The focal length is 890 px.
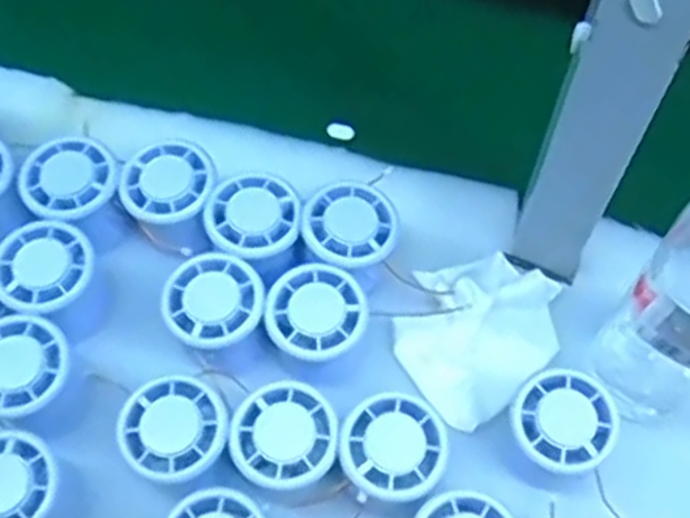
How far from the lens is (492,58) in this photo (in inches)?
25.49

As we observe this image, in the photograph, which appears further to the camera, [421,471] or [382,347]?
[382,347]

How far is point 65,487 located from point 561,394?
277mm

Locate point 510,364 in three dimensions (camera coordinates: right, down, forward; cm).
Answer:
(9.9, 6.3, 52.5)

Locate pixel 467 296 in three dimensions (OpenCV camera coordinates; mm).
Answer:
(74, 23, 534)

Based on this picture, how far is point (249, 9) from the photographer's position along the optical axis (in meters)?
0.692

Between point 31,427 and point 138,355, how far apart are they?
7.0cm

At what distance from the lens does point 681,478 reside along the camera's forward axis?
0.492 m

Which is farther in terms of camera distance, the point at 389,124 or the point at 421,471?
the point at 389,124

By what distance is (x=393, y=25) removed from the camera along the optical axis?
0.653 m

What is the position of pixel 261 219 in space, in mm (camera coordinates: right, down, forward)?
(-48, -23, 515)

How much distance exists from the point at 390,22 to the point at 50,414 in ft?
1.183

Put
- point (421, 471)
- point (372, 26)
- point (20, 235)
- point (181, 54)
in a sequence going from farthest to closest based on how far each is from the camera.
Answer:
point (181, 54)
point (372, 26)
point (20, 235)
point (421, 471)

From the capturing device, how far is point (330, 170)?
23.11 inches

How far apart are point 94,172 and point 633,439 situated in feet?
1.142

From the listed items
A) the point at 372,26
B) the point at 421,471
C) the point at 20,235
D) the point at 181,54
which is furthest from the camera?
the point at 181,54

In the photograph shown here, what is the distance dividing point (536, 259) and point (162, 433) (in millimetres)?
251

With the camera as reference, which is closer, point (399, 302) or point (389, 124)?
point (399, 302)

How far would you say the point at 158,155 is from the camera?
53.5 centimetres

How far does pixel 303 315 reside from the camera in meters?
0.488

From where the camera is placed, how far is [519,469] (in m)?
0.498

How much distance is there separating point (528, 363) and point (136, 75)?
0.425 meters

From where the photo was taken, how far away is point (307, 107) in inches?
28.07
